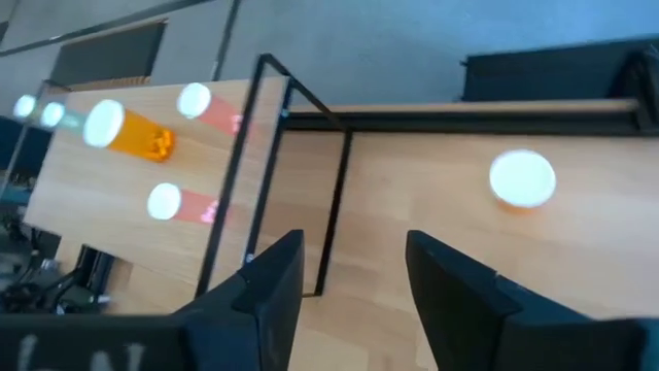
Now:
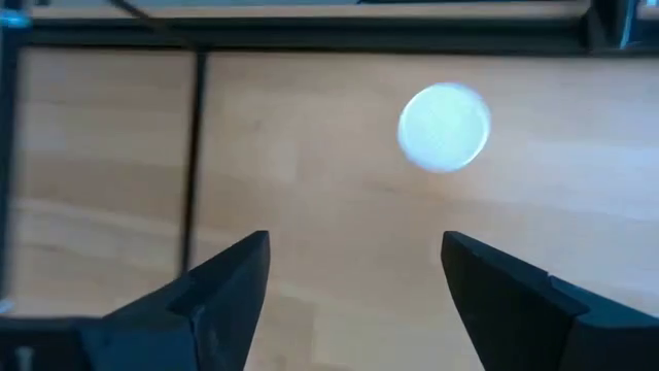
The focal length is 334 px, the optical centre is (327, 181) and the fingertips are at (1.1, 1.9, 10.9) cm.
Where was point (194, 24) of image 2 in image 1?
[354, 115]
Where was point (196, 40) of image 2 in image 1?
[351, 125]
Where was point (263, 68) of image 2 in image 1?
[391, 143]
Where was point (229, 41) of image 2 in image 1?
[372, 126]
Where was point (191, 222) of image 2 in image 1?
[330, 247]
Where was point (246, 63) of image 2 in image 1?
[379, 140]
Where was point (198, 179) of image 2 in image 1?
[338, 217]
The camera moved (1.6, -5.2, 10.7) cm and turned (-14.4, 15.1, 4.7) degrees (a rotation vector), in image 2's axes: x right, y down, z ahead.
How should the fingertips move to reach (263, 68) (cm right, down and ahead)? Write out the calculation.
In image 1: (391, 143)
Lens distortion: small
Corrected for the turn = (391, 143) rotated by (14.4, -15.1, -4.7) degrees = (296, 53)
Disparity in x = 296 - 263 = 33 px
Pixels from centre = 296 - 327 = -31 px
Depth = (focal length × move right - pixels from centre × move ahead) / disparity = (334 × 1.6 - (-31) × 10.7) / 33 = (534.4 - (-331.7)) / 33 = 866.1 / 33 = 26.2 cm
Right of the camera = (x - centre x) × depth / focal length = (263 - 327) × 26.2 / 334 = -5.0 cm
Down from the camera = (y - centre y) × depth / focal length = (68 - 181) × 26.2 / 334 = -8.9 cm
Offset = (right, down, depth) - fingertips = (-5.0, -8.9, 26.2) - (1.1, 1.9, 10.9) = (-6.1, -10.8, 15.3) cm
Between the fingers? no
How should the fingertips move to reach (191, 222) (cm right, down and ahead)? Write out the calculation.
In image 1: (330, 247)
Lens distortion: small
Corrected for the turn = (330, 247) rotated by (14.4, -15.1, -4.7) degrees = (243, 166)
Disparity in y = 166 - 222 = -56 px
Pixels from centre = 166 - 181 = -15 px
Depth = (focal length × move down - pixels from centre × move ahead) / disparity = (334 × (-5.2) - (-15) × 10.7) / (-56) = (-1736.8 - (-160.5)) / (-56) = -1576.3 / (-56) = 28.1 cm
Right of the camera = (x - centre x) × depth / focal length = (191 - 327) × 28.1 / 334 = -11.4 cm
Down from the camera = (y - centre y) × depth / focal length = (222 - 181) × 28.1 / 334 = 3.4 cm
Offset = (right, down, depth) - fingertips = (-11.4, 3.4, 28.1) - (1.1, 1.9, 10.9) = (-12.5, 1.5, 17.2) cm
Between the fingers? no
